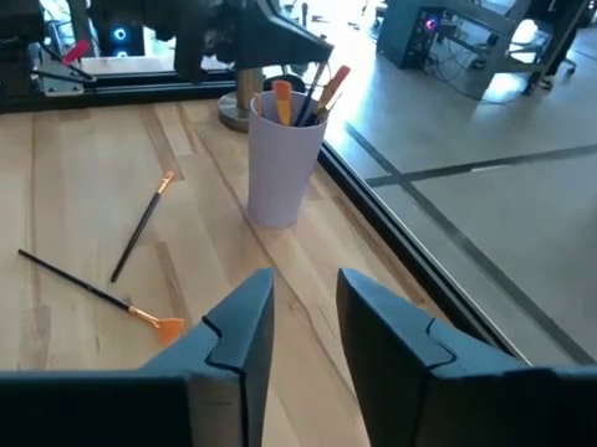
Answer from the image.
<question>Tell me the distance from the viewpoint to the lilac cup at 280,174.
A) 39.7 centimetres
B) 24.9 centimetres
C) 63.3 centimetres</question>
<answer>A</answer>
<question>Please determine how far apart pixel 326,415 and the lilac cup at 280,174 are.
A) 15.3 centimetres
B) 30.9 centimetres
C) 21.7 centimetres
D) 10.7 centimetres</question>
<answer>C</answer>
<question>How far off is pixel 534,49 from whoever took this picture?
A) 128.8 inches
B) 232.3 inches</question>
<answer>A</answer>
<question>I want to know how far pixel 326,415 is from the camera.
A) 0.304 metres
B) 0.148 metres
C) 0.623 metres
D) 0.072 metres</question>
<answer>A</answer>
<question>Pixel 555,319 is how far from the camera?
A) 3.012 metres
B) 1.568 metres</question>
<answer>B</answer>
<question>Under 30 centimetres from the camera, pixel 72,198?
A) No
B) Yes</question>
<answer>A</answer>
